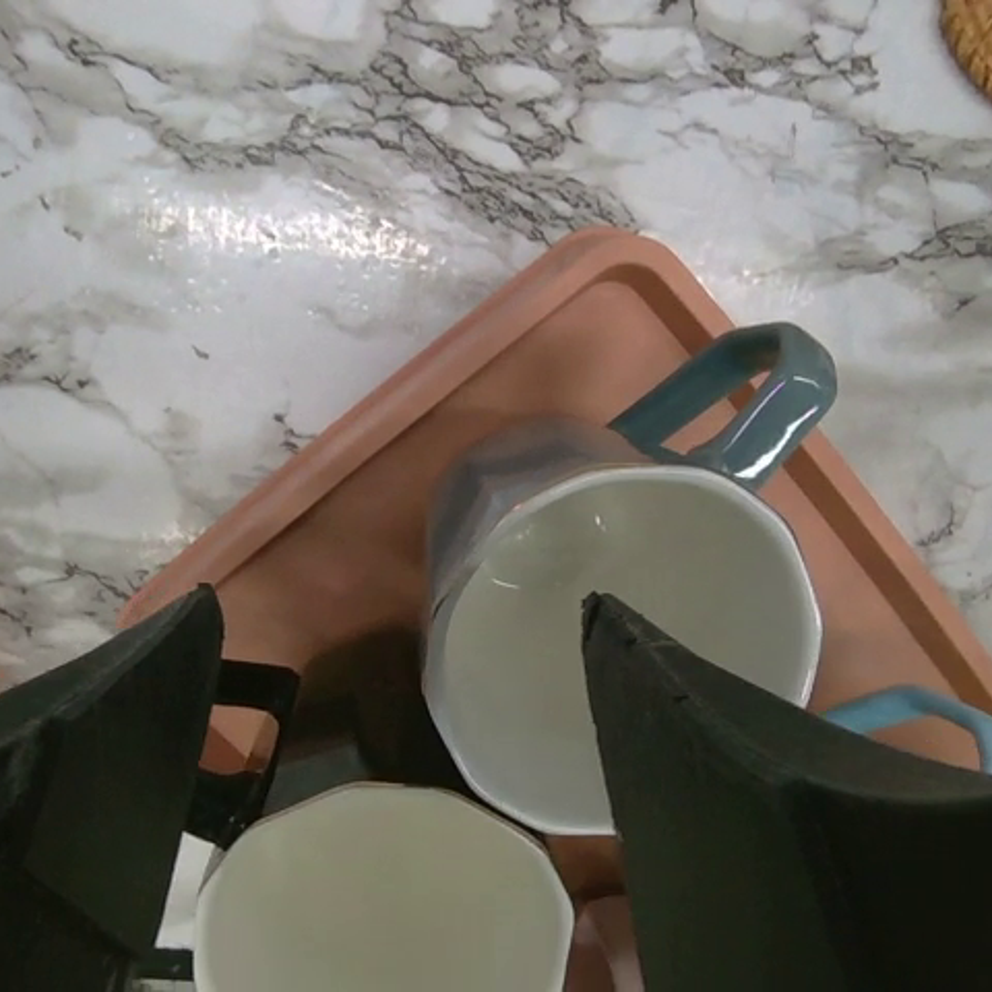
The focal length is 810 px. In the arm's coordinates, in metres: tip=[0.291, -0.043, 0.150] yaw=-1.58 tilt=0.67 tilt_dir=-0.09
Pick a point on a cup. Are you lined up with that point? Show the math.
Cup: at (377, 887)
Going straight down, the gripper lands at: (393, 485)
Error right in the image ≈ -0.005 m
Error up in the image ≈ -0.068 m
Image right, in the arm's axes = (cos(yaw), sin(yaw)) = (cos(-1.58), sin(-1.58)) = (-0.009, -1.000)
Image up, in the arm's axes = (-sin(yaw), cos(yaw)) = (1.000, -0.009)
Move = error right · image right + error up · image up = -0.005 · (-0.009, -1.000) + (-0.068) · (1.000, -0.009) = (-0.068, 0.006) m
New position = tip + move = (0.291, -0.043) + (-0.068, 0.006) = (0.223, -0.037) m
Distance to move = √((-0.068)² + 0.006²) = 0.068 m
Lined up (within 0.02 m)? 0.068 ≥ 0.02, so no
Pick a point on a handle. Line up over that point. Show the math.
Handle: at (798, 387)
Going straight down, the gripper lands at: (393, 485)
Error right in the image ≈ 0.083 m
Error up in the image ≈ 0.039 m
Image right, in the arm's axes = (cos(yaw), sin(yaw)) = (cos(-1.58), sin(-1.58)) = (-0.009, -1.000)
Image up, in the arm's axes = (-sin(yaw), cos(yaw)) = (1.000, -0.009)
Move = error right · image right + error up · image up = 0.083 · (-0.009, -1.000) + 0.039 · (1.000, -0.009) = (0.038, -0.083) m
New position = tip + move = (0.291, -0.043) + (0.038, -0.083) = (0.329, -0.126) m
Distance to move = √(0.038² + (-0.083)²) = 0.091 m
Lined up to begin with (within 0.02 m)? 0.091 ≥ 0.02, so no
